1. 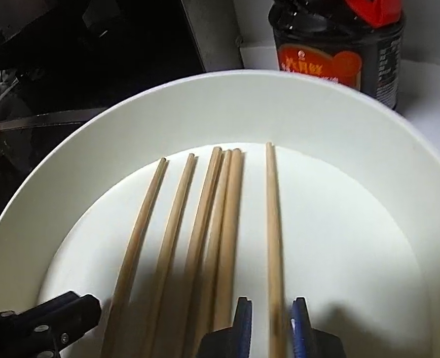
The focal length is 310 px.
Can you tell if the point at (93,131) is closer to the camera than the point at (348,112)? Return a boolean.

False

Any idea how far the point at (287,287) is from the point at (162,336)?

7.6 centimeters.

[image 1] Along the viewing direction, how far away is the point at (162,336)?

15.8 centimeters.

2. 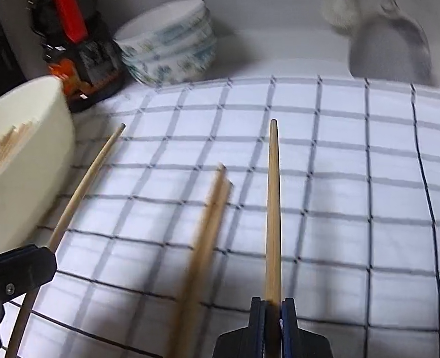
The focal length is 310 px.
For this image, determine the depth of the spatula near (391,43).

27.3 centimeters.

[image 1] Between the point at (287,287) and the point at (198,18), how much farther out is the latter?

10.5 centimeters.

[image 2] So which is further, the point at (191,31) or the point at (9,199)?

The point at (191,31).

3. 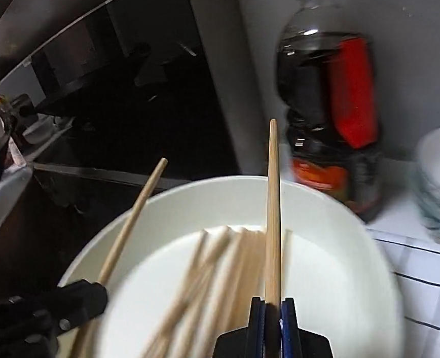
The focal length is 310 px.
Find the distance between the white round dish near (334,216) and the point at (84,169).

59.1 centimeters.

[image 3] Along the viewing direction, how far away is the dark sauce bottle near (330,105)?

26.5 centimeters.

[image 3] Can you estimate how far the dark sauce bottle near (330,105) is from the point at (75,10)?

37.7 centimeters.

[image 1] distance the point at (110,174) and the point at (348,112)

18.2 centimeters.

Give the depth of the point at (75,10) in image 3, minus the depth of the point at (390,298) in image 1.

23.8 centimeters.

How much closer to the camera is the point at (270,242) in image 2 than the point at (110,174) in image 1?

10.5 centimeters.

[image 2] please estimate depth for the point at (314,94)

29.4 centimeters.

